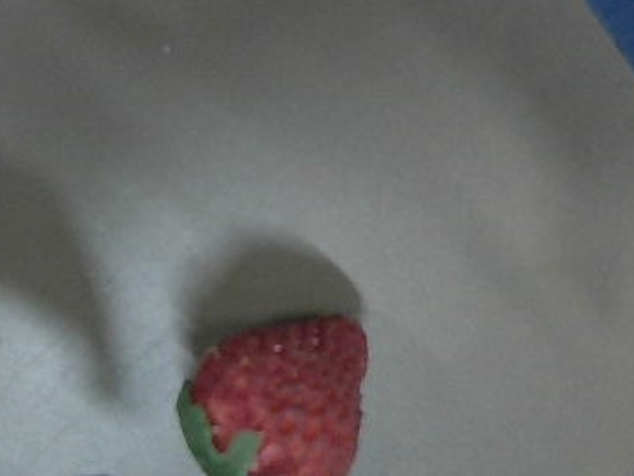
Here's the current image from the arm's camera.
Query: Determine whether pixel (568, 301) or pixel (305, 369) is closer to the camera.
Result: Pretty sure it's pixel (305, 369).
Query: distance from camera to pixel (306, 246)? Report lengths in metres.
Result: That's 0.157 m.
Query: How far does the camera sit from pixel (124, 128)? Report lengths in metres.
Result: It's 0.140 m away.
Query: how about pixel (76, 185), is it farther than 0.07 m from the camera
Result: yes
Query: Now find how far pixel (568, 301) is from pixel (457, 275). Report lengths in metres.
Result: I'd say 0.025 m.
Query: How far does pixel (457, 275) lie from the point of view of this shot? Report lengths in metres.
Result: Roughly 0.166 m.
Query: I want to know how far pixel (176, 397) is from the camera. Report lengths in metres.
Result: I'd estimate 0.165 m.
